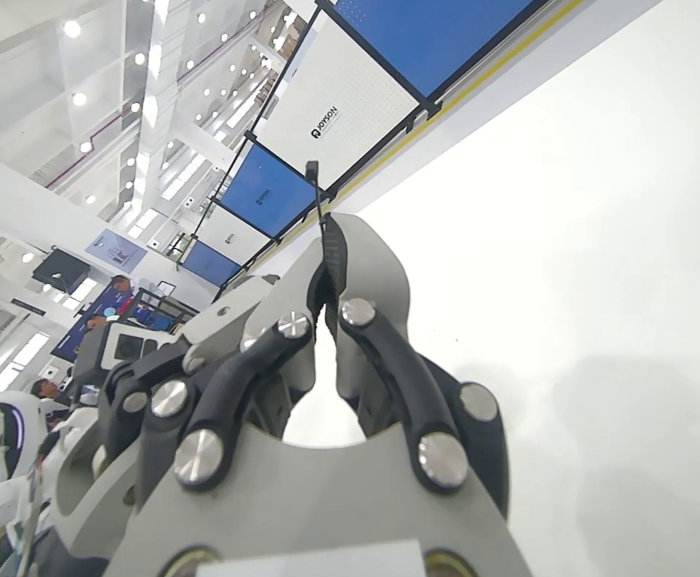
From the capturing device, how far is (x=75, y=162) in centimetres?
603.2

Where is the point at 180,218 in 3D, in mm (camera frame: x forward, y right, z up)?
(6500, -3662, 1575)

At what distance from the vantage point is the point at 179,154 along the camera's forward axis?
6.47m

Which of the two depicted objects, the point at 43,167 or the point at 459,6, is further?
the point at 43,167

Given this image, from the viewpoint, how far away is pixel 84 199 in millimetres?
6246

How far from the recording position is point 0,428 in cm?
108.5

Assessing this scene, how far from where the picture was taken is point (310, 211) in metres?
3.52

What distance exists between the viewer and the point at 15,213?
4347 millimetres

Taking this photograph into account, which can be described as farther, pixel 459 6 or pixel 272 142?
pixel 272 142

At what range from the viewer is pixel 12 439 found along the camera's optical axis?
3.685 feet

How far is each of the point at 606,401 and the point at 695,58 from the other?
257mm

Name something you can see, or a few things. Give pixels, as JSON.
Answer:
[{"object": "zip tie", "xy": [312, 170]}]

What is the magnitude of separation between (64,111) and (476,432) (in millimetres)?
8482

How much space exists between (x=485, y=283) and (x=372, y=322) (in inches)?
8.61

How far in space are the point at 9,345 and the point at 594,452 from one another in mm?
9000

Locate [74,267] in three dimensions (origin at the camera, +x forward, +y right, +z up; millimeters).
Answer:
(4547, -4222, 341)

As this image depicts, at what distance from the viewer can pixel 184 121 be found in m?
6.22
